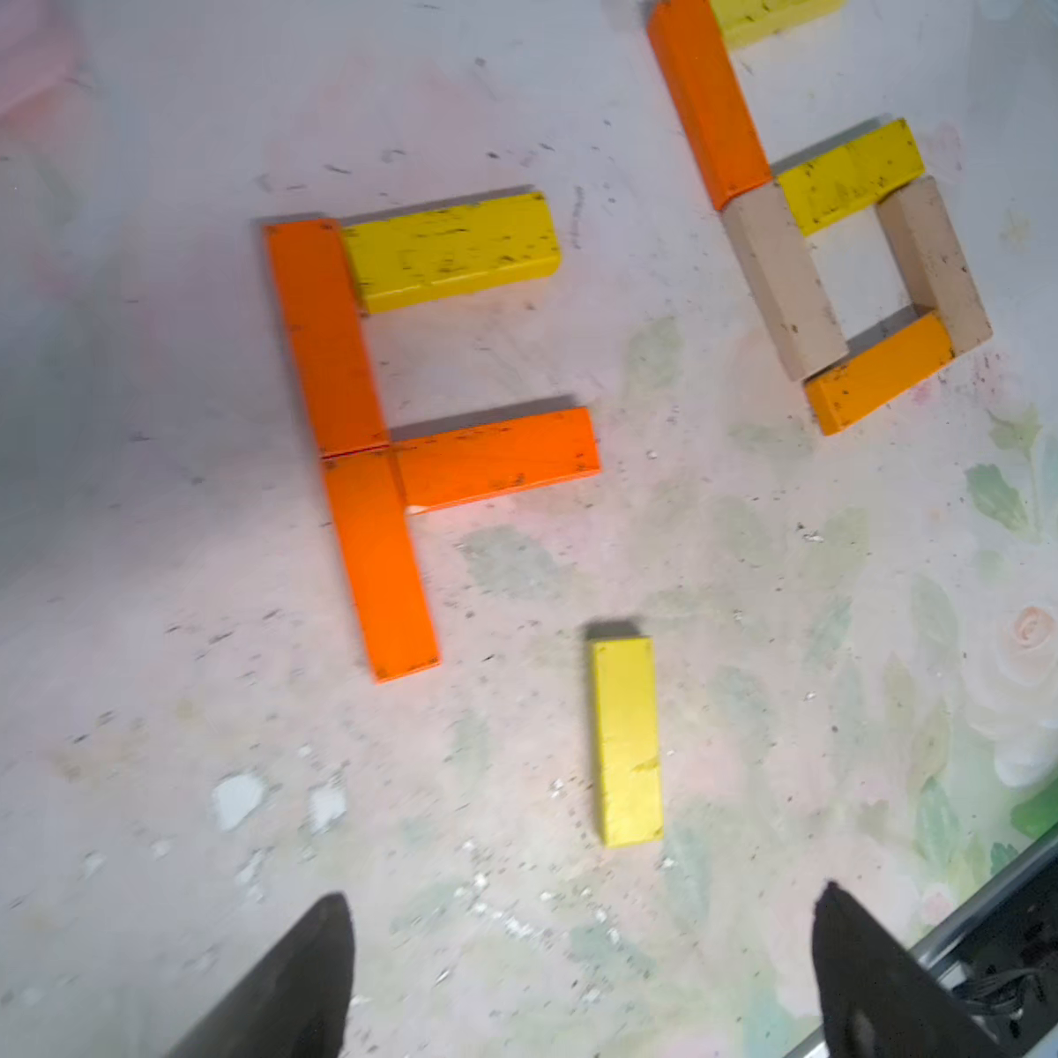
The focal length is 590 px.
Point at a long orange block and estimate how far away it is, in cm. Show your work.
Location: (715, 90)
Edges: (677, 110), (740, 87)
Size in the image = sqrt((740 - 677)**2 + (110 - 87)**2) = 67 px
Actual size ~ 3.2 cm
Depth = focal length * actual size / size in the image = 590 * 3.2 / 67 = 28.2 cm
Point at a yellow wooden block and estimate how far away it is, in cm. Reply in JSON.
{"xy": [627, 707], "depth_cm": 27.3}
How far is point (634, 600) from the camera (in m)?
0.289
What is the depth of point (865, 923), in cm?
8.2
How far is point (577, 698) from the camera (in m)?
0.281
